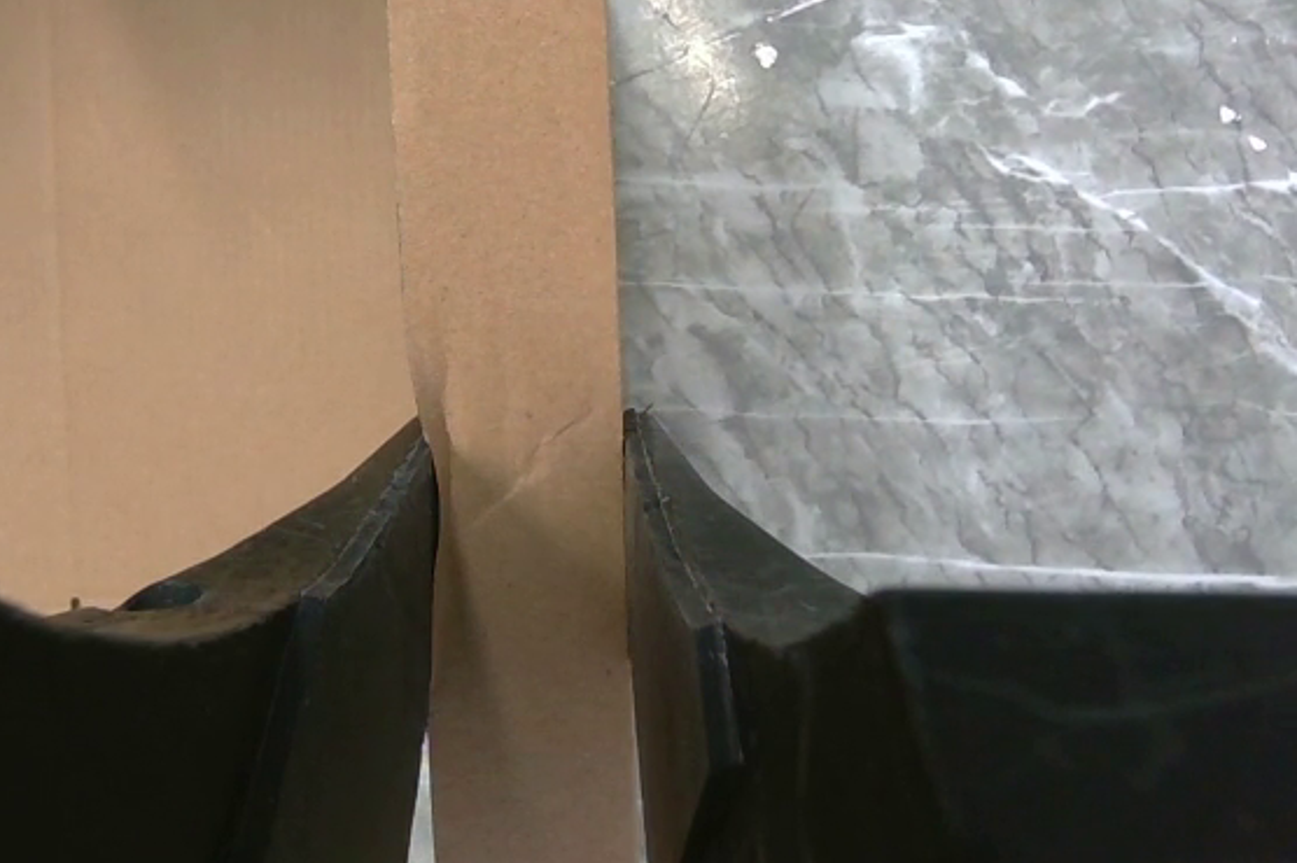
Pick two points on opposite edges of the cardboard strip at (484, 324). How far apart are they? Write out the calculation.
Physical span ≈ 2.8 cm
Edge pixels: (409, 328), (615, 319)
Apparent span = sqrt((615 - 409)^2 + (328 - 319)^2) = 206 px
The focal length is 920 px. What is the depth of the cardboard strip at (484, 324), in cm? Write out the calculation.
Distance = focal length * physical span / apparent span = 920 * 2.8 / 206 = 12.5 cm
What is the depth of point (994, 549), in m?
0.25
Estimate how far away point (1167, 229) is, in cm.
24.3
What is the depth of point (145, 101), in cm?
26.9
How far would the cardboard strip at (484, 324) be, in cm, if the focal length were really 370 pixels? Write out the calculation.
Distance = focal length * physical span / apparent span = 370 * 2.8 / 206 = 5.0 cm
